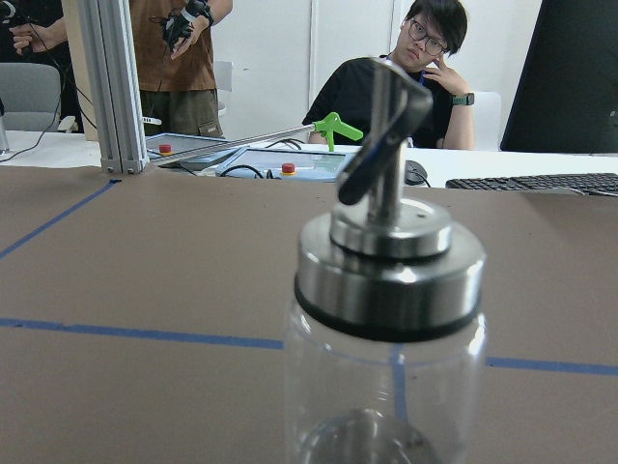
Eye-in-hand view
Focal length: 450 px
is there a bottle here yes
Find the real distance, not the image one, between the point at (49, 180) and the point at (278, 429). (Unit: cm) 59.1
